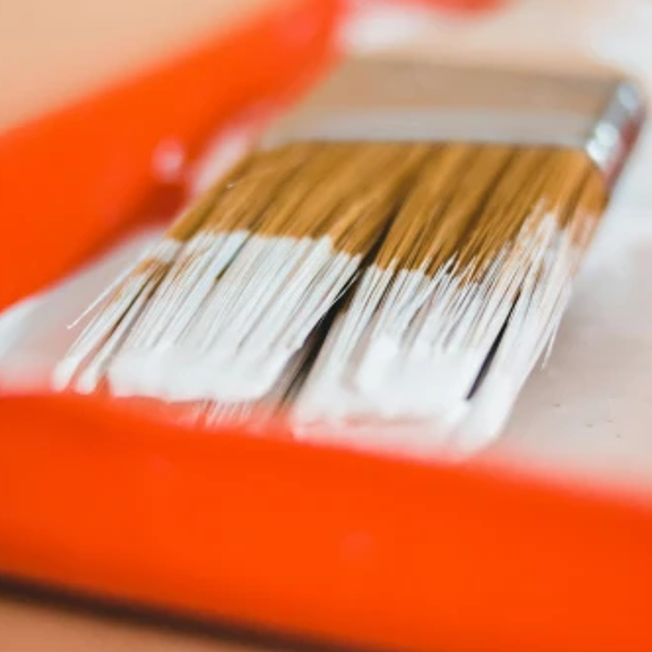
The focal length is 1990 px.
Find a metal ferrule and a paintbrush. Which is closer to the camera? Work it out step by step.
Metal ferrule: pixel (472, 108), depth ≈ 39.2 cm
Paintbrush: pixel (380, 248), depth ≈ 34.3 cm
Depths: 34.3 < 39.2
Closer: paintbrush
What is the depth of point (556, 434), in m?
0.319
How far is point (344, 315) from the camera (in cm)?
32.4
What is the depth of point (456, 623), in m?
0.276
